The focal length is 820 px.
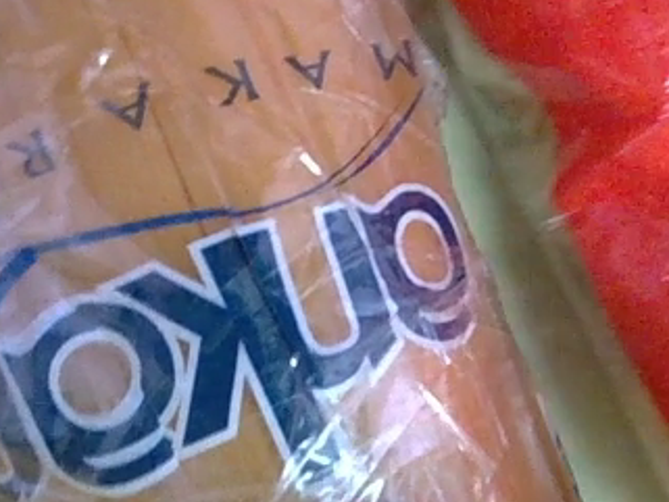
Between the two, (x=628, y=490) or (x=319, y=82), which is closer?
(x=319, y=82)

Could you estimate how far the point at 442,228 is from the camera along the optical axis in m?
0.080

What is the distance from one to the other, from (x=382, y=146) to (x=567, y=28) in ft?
0.078

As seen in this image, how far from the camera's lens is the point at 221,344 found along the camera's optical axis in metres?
0.071

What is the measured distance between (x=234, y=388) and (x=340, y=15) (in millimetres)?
36

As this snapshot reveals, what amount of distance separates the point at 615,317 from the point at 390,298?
0.031 m

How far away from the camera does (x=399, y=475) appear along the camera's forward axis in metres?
0.073

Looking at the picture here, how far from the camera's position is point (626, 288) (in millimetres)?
89

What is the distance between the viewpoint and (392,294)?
0.075 meters

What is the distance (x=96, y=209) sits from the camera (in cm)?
7.2

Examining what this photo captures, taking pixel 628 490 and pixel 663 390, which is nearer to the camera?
pixel 663 390

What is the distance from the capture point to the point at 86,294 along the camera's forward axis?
0.236ft

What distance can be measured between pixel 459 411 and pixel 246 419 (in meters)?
0.020

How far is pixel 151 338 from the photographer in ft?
0.234

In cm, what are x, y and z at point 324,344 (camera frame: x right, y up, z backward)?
(-0.1, -0.8, -7.2)

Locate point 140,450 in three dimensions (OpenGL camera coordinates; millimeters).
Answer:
(-17, -18, -71)

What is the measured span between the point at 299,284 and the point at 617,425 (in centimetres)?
6.1

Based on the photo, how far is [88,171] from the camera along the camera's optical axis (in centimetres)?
7.2

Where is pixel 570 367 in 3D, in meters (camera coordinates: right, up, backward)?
(0.032, -0.016, -0.111)

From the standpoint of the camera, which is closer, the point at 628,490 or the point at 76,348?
the point at 76,348
